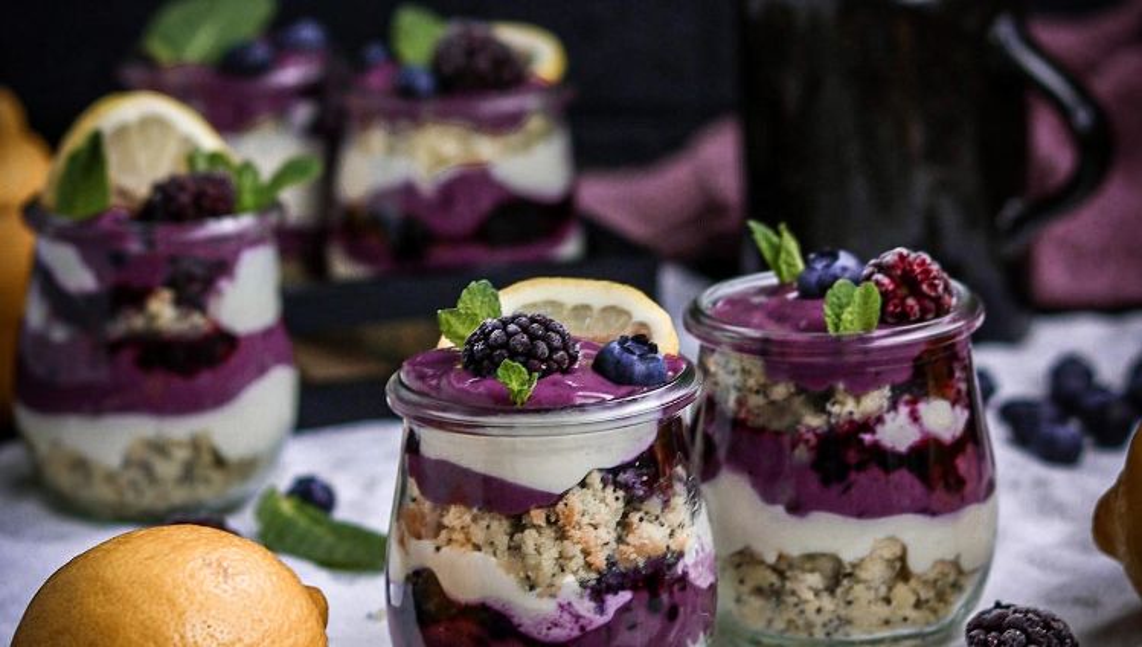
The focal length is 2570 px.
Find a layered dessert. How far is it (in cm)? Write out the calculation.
Position in the image: (150, 333)
Opposite edges: (128, 98), (165, 513)
Size in the image = √((165 − 128)² + (513 − 98)²) = 417 px
Physical size ≈ 11.3 cm
Depth = focal length × physical size ÷ size in the image = 2570 × 11.3 ÷ 417 = 69.6 cm
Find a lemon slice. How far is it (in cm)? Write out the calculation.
Position in the image: (136, 142)
Opposite edges: (52, 162), (209, 124)
Size in the image = √((209 − 52)² + (162 − 124)²) = 162 px
Physical size ≈ 4.5 cm
Depth = focal length × physical size ÷ size in the image = 2570 × 4.5 ÷ 162 = 71.4 cm
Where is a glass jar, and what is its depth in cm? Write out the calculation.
Position in the image: (842, 469)
Opposite edges: (769, 273), (894, 640)
Size in the image = √((894 − 769)² + (640 − 273)²) = 388 px
Physical size ≈ 8.9 cm
Depth = focal length × physical size ÷ size in the image = 2570 × 8.9 ÷ 388 = 59.0 cm
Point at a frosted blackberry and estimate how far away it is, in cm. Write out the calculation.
Position in the image: (520, 345)
Opposite edges: (464, 345), (578, 344)
Size in the image = √((578 − 464)² + (345 − 344)²) = 114 px
Physical size ≈ 2.5 cm
Depth = focal length × physical size ÷ size in the image = 2570 × 2.5 ÷ 114 = 56.4 cm
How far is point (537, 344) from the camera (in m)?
0.55
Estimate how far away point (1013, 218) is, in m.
0.84
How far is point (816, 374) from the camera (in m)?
0.58
